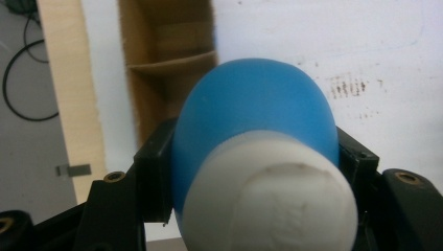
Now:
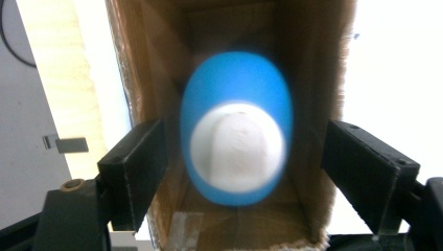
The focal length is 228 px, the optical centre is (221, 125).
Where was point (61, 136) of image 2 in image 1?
[71, 164]
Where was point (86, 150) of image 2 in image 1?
[89, 173]
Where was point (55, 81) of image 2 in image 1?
[72, 124]
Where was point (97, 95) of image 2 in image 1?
[102, 132]
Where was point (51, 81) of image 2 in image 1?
[69, 124]
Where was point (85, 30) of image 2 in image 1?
[96, 91]
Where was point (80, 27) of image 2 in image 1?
[94, 89]
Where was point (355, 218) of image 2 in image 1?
hidden
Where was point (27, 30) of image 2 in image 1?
[57, 92]
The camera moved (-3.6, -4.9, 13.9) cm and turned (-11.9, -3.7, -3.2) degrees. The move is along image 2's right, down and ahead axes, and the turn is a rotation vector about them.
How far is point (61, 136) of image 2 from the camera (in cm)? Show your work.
Match in image 1: (71, 164)
Lens distortion: small
With the camera's turn undone = (71, 164) rotated by (11.9, 3.7, 3.2) degrees = (92, 108)
Parallax in x = 92 - 61 = 31 px
Pixels from centre = 92 - 221 = -129 px
Depth = (focal length * move right - pixels from centre * move ahead) / parallax = (228 * (-3.6) - (-129) * 13.9) / 31 = (-820.8 - (-1793.1)) / 31 = 972.3 / 31 = 31.4 cm
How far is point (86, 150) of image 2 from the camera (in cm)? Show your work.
Match in image 1: (89, 173)
Lens distortion: small
With the camera's turn undone = (89, 173) rotated by (11.9, 3.7, 3.2) degrees = (109, 118)
Parallax in y = 118 - 150 = -32 px
Pixels from centre = 118 - 125 = -7 px
Depth = (focal length * move down - pixels from centre * move ahead) / parallax = (228 * (-4.9) - (-7) * 13.9) / (-32) = (-1117.2 - (-97.3)) / (-32) = -1019.9 / (-32) = 31.9 cm
